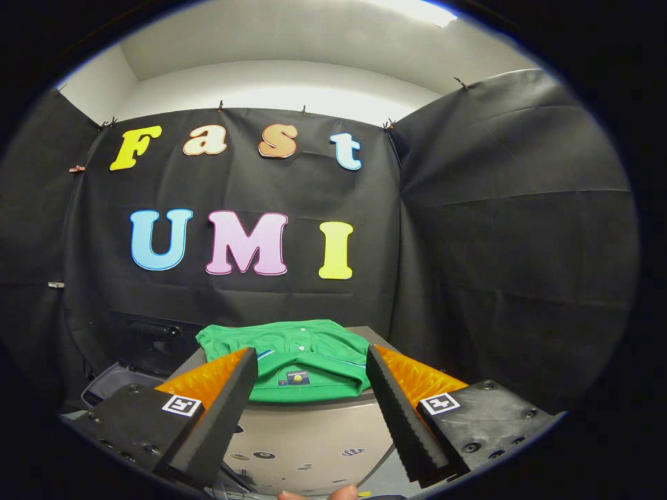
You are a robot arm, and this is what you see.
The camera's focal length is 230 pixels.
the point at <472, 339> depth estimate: 0.70 m.
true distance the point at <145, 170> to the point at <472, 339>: 1.68 m.
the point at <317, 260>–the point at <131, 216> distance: 0.93 m.
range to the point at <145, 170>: 0.76 m.
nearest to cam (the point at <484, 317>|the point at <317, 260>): The point at <484, 317>.
